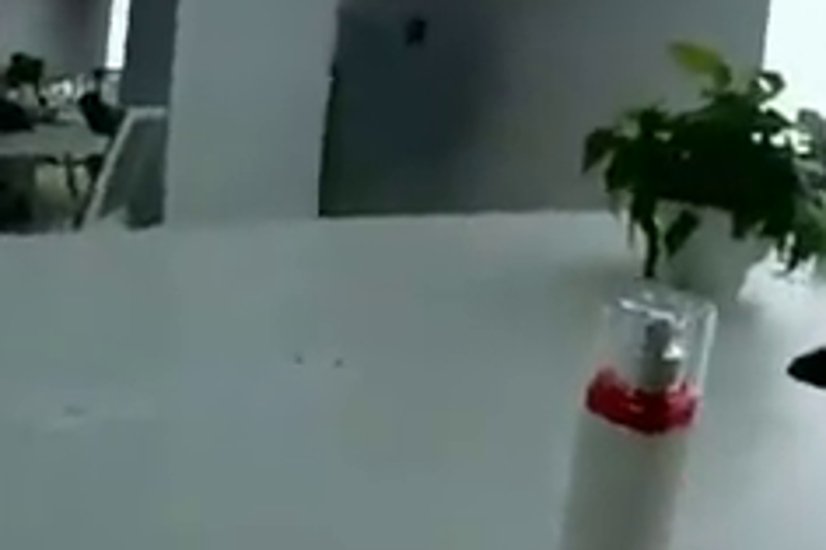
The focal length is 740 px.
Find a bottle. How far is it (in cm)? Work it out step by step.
Position in the image: (638, 408)
Endpoints: (575, 457), (681, 480)
Span in the image = √((681 - 575)² + (480 - 457)²) = 108 px
Physical span ≈ 4.4 cm
Depth = focal length × physical span / span in the image = 740 × 4.4 / 108 = 30.1 cm
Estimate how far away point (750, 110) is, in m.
0.98
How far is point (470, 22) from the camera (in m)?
3.20
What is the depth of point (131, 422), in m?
0.46
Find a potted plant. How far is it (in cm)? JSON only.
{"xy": [722, 187], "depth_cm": 95.2}
